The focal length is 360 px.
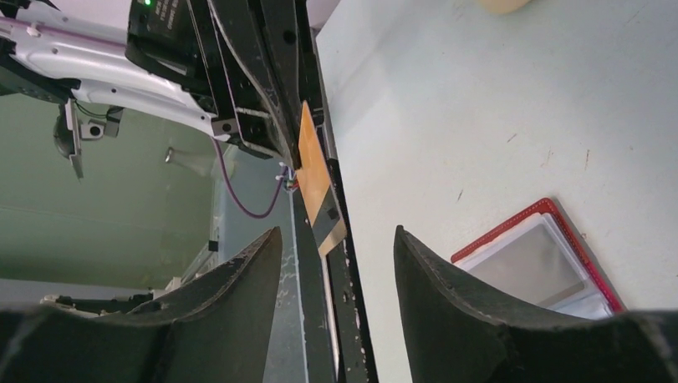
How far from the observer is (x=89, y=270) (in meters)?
1.822

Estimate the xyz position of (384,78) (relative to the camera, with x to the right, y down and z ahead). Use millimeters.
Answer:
(63, -158, 505)

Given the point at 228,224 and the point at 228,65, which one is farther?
the point at 228,224

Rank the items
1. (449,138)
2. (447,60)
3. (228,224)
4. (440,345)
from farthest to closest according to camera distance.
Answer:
(228,224), (447,60), (449,138), (440,345)

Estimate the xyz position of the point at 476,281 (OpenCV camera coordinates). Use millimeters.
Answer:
(34, 23, 90)

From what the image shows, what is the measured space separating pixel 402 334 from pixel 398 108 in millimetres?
271

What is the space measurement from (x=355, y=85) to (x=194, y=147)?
0.575 metres

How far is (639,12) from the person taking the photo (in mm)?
259

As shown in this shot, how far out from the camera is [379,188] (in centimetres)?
45.9

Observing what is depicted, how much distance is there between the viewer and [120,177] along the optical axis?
1.410 meters

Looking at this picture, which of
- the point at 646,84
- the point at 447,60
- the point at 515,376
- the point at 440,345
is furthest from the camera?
the point at 447,60

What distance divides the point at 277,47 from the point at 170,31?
12.3cm

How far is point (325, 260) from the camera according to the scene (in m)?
0.517

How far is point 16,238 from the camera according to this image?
1558 mm

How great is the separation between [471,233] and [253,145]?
216 millimetres

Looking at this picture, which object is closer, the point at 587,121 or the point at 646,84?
the point at 646,84

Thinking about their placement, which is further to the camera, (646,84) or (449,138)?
(449,138)

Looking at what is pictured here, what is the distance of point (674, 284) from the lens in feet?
0.691

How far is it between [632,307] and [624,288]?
0.040 feet

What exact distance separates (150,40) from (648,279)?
380 millimetres

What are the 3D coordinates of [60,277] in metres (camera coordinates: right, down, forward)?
(-1.412, 0.437, 1.812)

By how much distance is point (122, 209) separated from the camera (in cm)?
154.6

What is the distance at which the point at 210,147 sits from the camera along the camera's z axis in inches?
39.12
